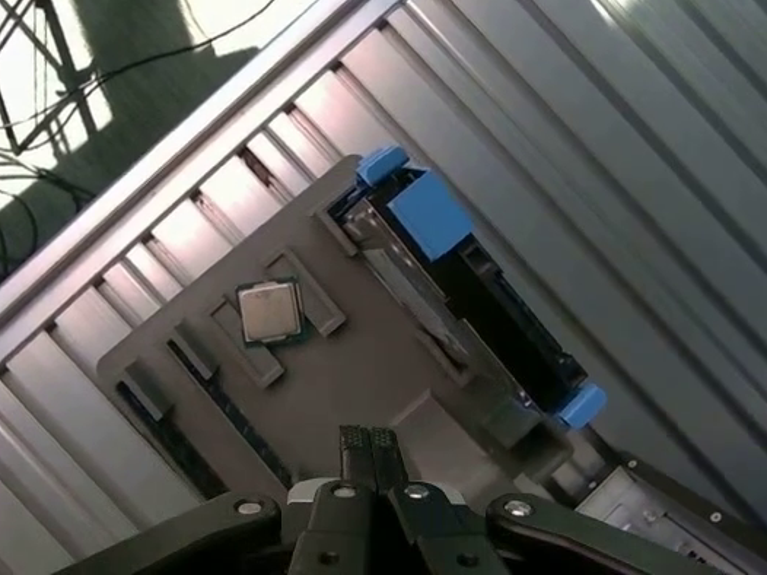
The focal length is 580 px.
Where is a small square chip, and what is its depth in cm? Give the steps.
Location: (271, 304)
Edges: (240, 317), (301, 307)
Apparent span = √((301 - 240)² + (317 - 307)²) = 62 px
Real span ≈ 3.6 cm
Distance from the camera = focal length · real span / apparent span = 580 · 3.6 / 62 = 33.7 cm
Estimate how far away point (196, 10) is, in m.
1.212
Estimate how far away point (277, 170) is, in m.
0.361
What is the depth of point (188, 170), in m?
0.359
